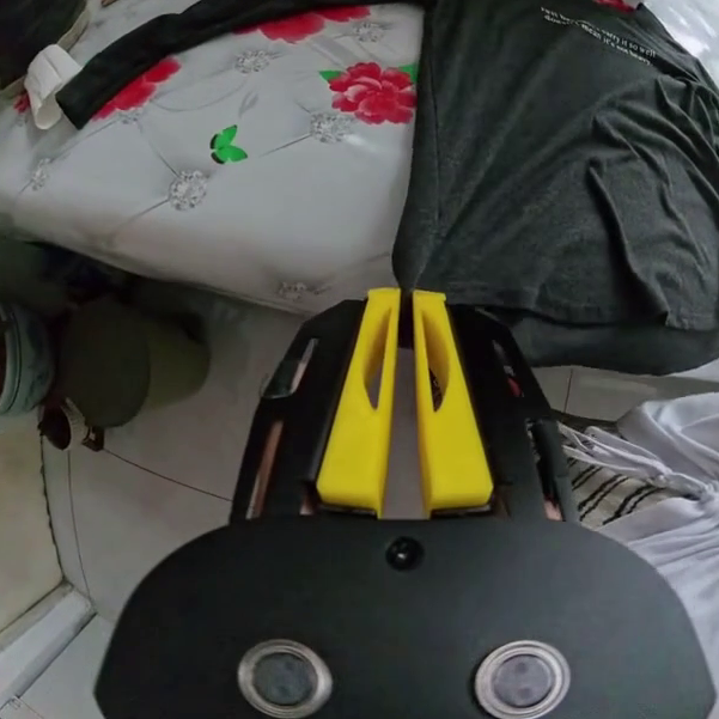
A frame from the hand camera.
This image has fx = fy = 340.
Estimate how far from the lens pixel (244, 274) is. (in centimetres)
26.0 centimetres
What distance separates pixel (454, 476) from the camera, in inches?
2.6 inches
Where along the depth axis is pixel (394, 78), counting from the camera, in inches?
9.5 inches
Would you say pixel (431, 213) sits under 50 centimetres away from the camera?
yep
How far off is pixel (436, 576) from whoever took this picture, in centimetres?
5.0 centimetres
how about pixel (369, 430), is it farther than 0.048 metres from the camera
yep
